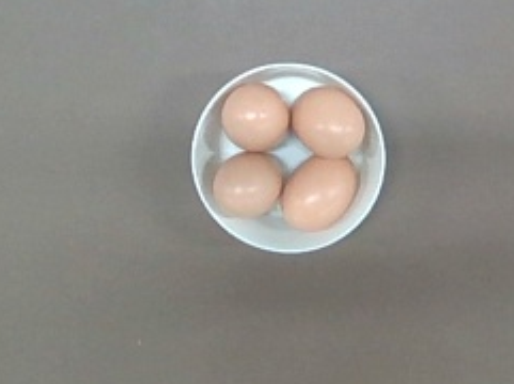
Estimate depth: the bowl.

~52.7 cm.

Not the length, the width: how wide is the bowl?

~12.0 cm.

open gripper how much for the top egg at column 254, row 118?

~4.1 cm.

